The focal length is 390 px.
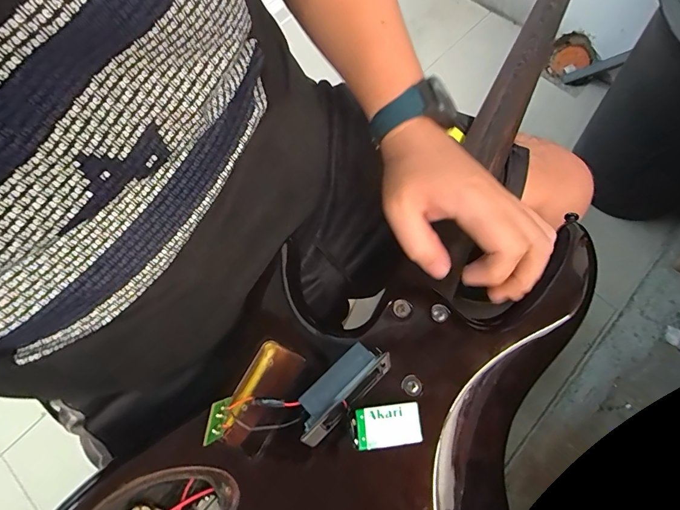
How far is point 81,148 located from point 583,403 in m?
0.961

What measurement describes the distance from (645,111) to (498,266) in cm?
76.9

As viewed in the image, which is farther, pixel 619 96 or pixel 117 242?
pixel 619 96

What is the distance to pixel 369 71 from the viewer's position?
346mm

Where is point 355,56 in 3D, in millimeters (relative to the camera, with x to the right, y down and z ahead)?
(16, -176, 348)

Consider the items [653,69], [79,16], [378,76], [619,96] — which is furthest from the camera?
[619,96]

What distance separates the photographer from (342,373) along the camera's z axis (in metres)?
0.265

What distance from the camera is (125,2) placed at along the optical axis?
174 mm

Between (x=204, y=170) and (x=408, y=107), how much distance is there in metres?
0.171

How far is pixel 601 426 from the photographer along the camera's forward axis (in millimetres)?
789

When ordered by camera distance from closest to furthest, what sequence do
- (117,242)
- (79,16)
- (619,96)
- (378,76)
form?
1. (79,16)
2. (117,242)
3. (378,76)
4. (619,96)

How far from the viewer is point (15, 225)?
0.193 m

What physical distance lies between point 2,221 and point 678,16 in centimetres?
84.6

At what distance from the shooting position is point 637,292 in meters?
0.858

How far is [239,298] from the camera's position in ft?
1.023

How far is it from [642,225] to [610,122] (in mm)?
279

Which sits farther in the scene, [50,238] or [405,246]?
[405,246]

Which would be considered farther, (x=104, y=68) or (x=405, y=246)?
(x=405, y=246)

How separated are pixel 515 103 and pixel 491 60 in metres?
1.076

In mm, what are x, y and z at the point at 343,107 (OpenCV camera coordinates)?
(6, -158, 423)

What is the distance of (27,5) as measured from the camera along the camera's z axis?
0.155 metres

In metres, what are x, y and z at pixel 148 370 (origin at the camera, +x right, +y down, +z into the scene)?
(-0.138, 0.084, 0.305)

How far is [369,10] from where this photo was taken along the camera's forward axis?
0.325 m
